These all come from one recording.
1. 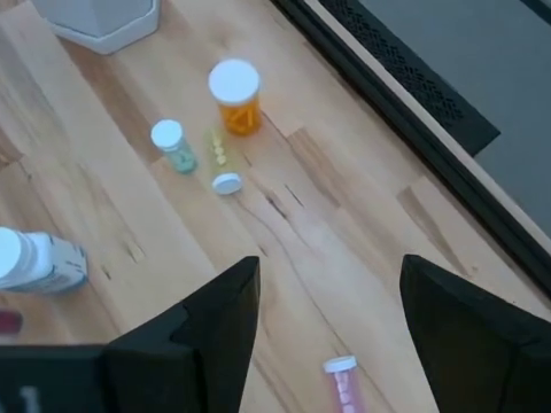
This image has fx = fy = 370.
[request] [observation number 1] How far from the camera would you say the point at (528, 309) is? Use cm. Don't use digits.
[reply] Thirty-two centimetres.
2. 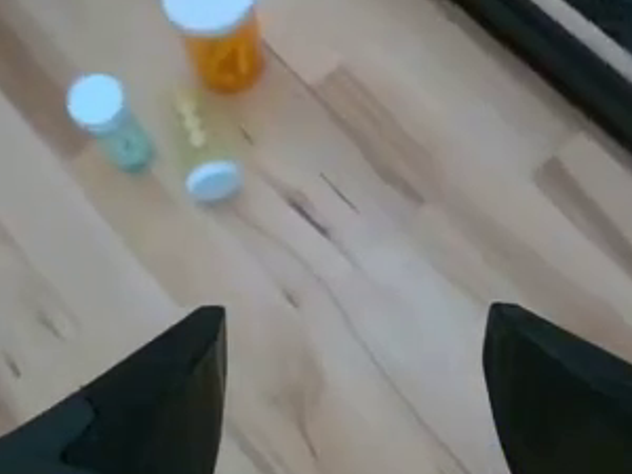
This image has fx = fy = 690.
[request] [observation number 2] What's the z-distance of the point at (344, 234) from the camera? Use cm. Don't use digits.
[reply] Thirty-five centimetres.
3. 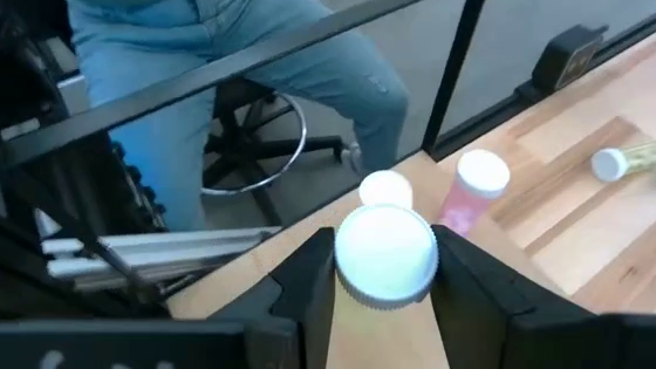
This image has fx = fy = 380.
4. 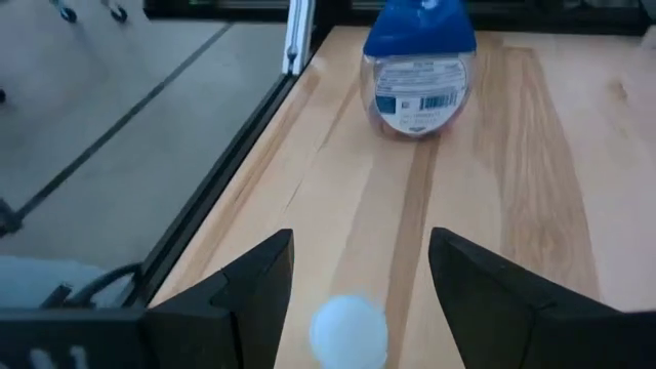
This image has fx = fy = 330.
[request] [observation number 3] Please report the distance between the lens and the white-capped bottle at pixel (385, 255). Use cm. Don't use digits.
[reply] Nine centimetres.
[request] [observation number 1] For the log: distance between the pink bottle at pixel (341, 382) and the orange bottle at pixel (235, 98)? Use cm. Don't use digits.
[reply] Twenty-six centimetres.
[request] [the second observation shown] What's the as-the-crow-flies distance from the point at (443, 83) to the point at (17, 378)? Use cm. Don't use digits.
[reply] Twenty-seven centimetres.
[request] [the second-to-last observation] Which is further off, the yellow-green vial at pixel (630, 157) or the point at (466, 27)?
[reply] The yellow-green vial at pixel (630, 157).
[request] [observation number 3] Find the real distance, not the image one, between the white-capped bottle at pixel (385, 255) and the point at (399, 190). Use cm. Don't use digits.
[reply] Ten centimetres.
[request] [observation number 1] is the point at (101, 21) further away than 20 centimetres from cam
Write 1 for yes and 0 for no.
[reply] 1
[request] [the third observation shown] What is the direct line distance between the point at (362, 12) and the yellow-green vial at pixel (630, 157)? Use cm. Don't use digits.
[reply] Thirty centimetres.
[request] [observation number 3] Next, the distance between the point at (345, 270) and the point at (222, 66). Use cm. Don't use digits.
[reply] Nine centimetres.
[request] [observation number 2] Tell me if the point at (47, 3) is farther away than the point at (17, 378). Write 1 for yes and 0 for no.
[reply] 1
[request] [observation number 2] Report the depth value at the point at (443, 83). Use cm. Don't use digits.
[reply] Thirty-seven centimetres.
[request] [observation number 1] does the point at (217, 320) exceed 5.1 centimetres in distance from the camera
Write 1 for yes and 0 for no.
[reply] 1
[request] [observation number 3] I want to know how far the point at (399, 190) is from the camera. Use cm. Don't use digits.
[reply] Nineteen centimetres.
